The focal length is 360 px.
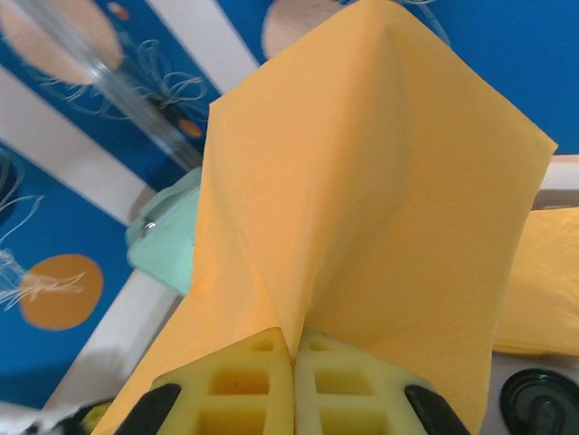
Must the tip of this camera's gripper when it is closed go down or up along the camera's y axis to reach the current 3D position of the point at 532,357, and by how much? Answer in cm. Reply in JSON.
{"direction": "down", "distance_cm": 14.2}

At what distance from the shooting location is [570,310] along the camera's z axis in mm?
426

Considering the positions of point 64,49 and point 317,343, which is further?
point 64,49

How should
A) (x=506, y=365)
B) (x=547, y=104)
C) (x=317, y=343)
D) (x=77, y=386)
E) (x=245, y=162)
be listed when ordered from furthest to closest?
1. (x=77, y=386)
2. (x=506, y=365)
3. (x=547, y=104)
4. (x=245, y=162)
5. (x=317, y=343)

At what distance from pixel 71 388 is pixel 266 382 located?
3.014 ft

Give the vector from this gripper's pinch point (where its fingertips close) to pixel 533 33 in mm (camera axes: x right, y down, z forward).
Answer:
(253, -223, 271)

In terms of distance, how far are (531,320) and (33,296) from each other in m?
0.86

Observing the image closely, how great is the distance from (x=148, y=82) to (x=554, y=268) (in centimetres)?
79.1

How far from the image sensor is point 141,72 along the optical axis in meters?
0.73

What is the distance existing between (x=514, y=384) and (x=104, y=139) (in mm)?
857

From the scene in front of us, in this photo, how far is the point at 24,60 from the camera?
66.8 cm

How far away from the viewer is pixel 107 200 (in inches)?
31.81

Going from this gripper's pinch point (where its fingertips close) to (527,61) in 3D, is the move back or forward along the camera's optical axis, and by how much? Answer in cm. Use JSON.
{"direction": "forward", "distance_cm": 29.4}

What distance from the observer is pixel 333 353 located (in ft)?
0.25

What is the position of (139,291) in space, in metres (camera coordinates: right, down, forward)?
(-0.370, 0.184, 0.884)

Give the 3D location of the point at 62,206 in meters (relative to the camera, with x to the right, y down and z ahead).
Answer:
(-0.471, -0.024, 0.738)

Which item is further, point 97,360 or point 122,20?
point 97,360

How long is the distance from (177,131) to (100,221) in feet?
0.92

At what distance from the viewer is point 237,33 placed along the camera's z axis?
1.757 feet

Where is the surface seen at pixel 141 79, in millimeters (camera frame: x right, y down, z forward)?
(-312, -295, 754)

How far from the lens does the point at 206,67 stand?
24.86 inches

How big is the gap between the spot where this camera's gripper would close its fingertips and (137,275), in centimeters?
87.4

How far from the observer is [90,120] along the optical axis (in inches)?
30.14

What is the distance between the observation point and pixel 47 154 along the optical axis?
2.329 feet

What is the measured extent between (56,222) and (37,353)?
272mm

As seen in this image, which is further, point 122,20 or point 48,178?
point 48,178

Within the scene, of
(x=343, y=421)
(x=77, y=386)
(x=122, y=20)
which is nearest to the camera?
(x=343, y=421)
